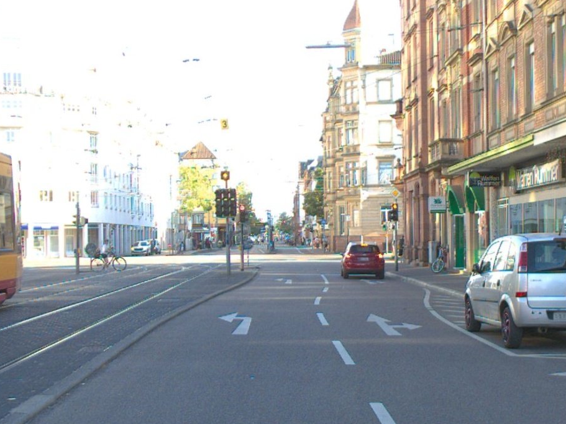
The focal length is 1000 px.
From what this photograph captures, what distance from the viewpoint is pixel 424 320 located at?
1907 centimetres

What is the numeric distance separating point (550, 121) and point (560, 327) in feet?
45.7

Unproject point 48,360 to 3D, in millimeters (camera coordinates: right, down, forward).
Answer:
(-2820, 1708, 12187)

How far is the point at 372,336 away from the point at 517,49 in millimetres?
18756

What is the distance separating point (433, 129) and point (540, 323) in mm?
36435

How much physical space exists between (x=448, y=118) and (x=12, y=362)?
114 ft

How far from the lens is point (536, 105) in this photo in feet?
95.5

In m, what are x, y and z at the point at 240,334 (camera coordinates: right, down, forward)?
(-0.69, 1.88, 16.20)

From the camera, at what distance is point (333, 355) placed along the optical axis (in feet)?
43.8

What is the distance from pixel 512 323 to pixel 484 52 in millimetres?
23482

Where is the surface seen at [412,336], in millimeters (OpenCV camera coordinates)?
(2066, 1892, 15851)

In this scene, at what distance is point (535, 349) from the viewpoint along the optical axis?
14082 mm

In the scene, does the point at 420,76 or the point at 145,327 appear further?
the point at 420,76

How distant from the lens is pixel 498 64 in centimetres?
3487

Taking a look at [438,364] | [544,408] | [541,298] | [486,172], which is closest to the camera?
[544,408]

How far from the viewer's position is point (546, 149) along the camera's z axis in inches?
1060

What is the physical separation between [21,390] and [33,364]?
2.11 m

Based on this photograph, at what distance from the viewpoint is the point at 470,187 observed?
3882 cm

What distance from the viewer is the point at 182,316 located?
19.6 m

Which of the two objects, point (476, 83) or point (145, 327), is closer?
point (145, 327)

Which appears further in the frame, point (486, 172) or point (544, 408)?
point (486, 172)

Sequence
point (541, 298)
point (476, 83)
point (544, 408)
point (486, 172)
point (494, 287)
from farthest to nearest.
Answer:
point (476, 83) > point (486, 172) > point (494, 287) > point (541, 298) > point (544, 408)

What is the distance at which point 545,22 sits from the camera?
2807 cm
